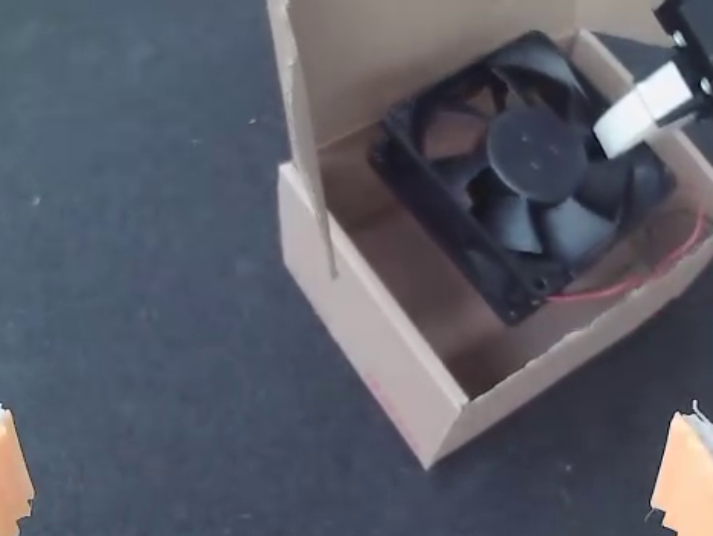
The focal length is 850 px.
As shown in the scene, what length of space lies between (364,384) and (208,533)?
4.06 inches

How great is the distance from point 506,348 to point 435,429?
85 millimetres

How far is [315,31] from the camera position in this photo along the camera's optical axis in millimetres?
304

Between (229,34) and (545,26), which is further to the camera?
(229,34)

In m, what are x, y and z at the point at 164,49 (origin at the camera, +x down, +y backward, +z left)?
(-0.134, -0.489, 0.117)

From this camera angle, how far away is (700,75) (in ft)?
0.91

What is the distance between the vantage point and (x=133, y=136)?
0.46 meters

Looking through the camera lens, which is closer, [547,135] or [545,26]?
[547,135]

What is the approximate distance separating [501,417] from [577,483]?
0.167ft

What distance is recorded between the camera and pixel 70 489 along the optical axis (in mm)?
363

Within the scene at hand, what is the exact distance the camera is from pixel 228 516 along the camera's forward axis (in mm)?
364

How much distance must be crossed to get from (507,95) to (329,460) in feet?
0.60

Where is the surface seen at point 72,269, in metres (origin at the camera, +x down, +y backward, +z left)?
(0.000, -0.416, 0.147)

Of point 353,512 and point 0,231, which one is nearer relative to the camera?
point 353,512

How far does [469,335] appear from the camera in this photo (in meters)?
0.41

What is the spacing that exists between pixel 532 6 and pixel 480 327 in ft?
0.52

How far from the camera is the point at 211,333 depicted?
1.329 ft

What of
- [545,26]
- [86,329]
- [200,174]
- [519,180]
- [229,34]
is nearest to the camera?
[519,180]

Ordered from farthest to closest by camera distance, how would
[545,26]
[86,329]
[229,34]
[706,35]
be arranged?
[229,34] > [86,329] > [545,26] > [706,35]

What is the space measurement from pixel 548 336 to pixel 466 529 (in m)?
0.11

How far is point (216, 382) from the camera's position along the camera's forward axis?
1.292 ft

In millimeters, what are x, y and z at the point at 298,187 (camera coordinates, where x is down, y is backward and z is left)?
(-33, -339, 23)

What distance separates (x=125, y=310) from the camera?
0.41 m
